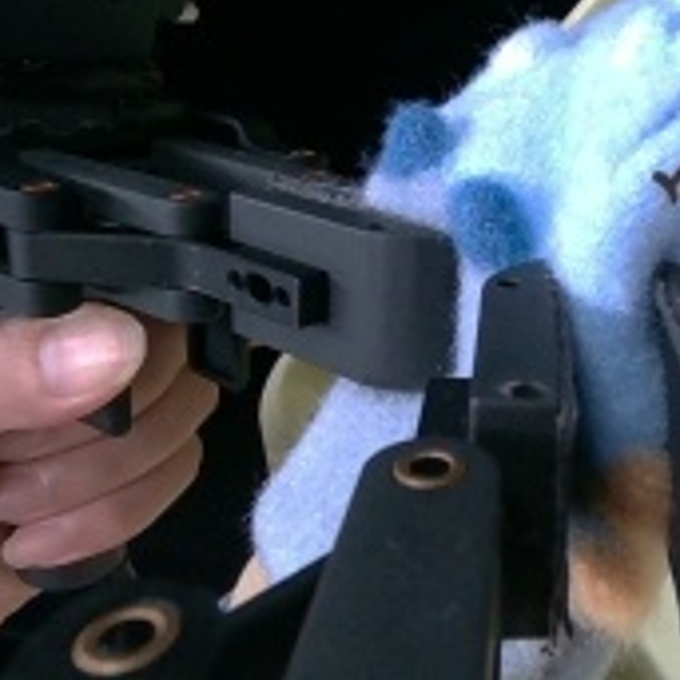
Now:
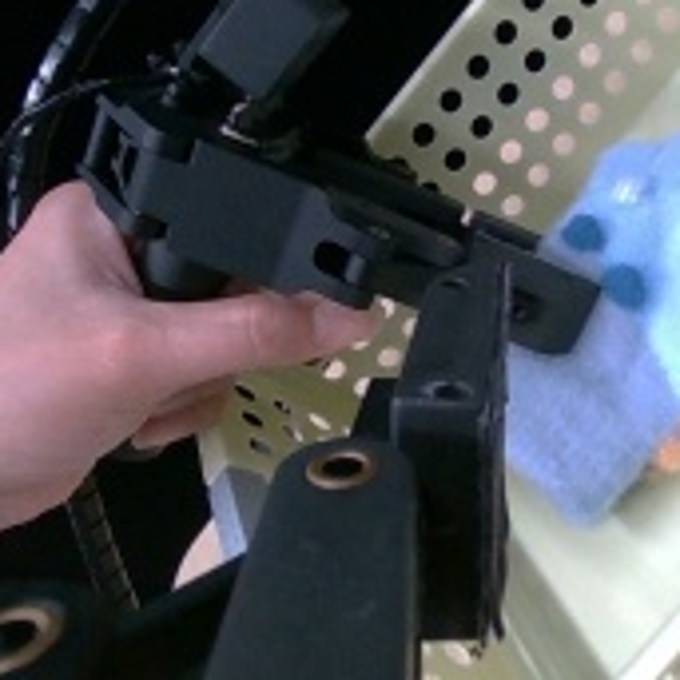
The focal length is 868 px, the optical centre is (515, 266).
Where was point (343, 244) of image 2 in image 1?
moved
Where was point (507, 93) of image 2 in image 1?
hidden
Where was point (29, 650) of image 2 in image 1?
on the gripper
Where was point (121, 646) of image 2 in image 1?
on the gripper
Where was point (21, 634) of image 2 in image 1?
on the gripper
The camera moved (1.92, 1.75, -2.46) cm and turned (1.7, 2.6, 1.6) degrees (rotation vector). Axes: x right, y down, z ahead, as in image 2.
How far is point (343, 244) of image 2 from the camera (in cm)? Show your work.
Same point in image 1: it moved, so can't triangulate
Depth: about 21.1 cm
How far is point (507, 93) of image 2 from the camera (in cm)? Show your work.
Same point in image 1: hidden, so can't triangulate
Depth: about 31.6 cm
